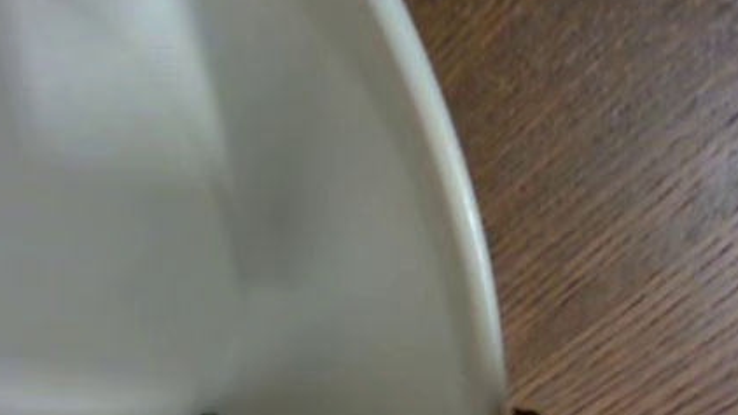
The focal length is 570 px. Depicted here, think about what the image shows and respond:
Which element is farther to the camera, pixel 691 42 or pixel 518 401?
pixel 518 401

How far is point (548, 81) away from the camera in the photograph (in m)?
0.09

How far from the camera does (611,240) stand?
95 millimetres

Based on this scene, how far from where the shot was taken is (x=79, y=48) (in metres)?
0.09

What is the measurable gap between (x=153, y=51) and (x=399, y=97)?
0.04 metres

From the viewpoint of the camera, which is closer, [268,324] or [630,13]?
[630,13]

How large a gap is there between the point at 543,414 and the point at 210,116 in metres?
0.08

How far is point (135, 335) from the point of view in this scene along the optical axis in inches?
4.30

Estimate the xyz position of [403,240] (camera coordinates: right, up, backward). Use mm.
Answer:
(6, -6, -96)

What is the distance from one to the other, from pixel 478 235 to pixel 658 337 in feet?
0.12

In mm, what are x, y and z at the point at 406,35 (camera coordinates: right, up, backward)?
(6, 26, -87)

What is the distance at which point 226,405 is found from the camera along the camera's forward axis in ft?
0.37

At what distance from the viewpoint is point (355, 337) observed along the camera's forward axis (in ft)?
0.34

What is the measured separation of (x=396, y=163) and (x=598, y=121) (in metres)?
0.03

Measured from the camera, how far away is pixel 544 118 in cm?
9.0

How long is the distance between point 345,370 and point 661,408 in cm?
5.9

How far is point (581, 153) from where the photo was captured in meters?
0.09

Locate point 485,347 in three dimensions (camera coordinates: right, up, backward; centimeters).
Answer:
(2.1, -2.5, -10.2)

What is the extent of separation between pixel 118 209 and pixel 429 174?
0.06m

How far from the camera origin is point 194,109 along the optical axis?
94 millimetres
